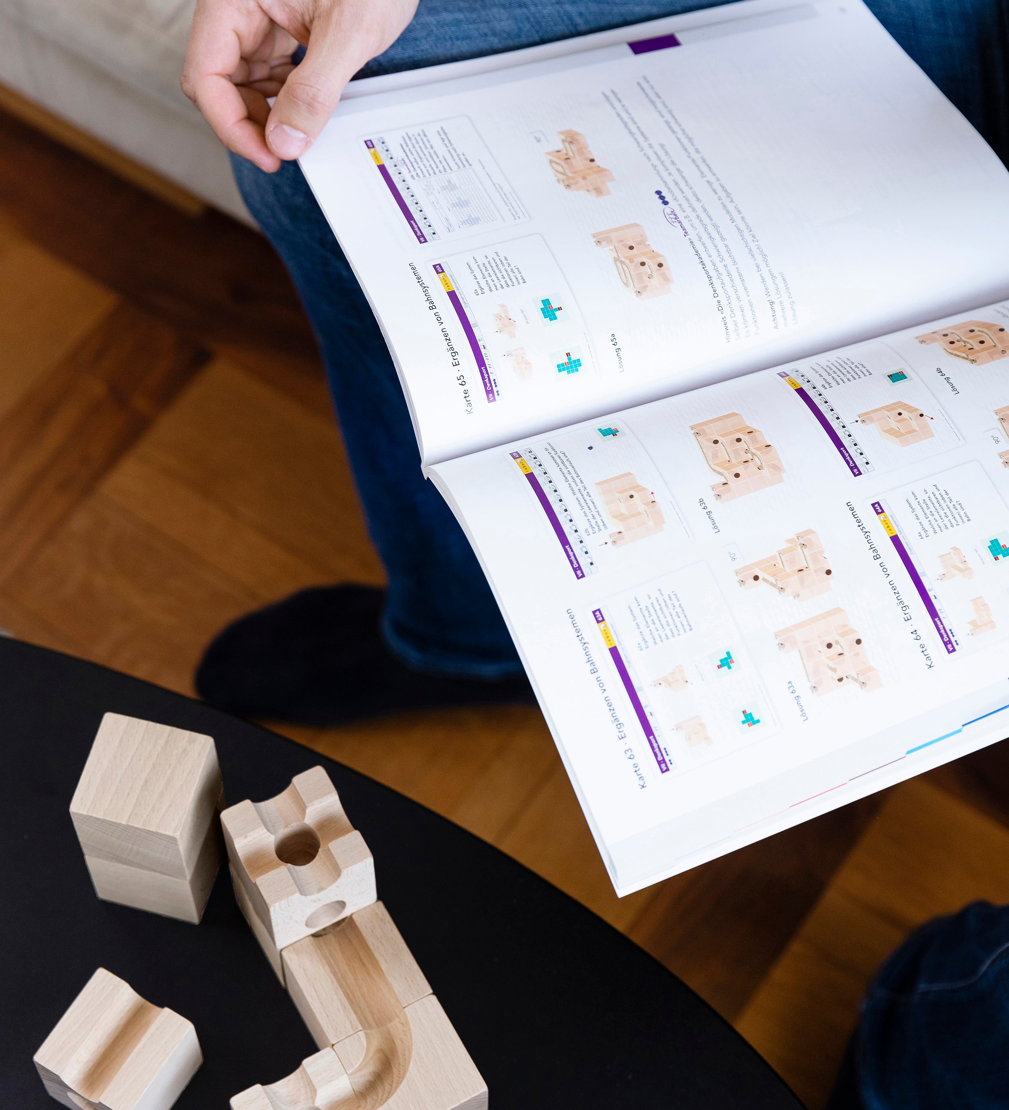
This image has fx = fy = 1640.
A grasp on the black sock requires a jaw opening of about 0.094 meters.
To fit around the wooden block with round hole @ x=299, y=858, the fingers should spread 0.050 meters.
In terms of distance to the camera, between the wooden block with round hole @ x=299, y=858 and the black sock the larger belongs to the black sock.
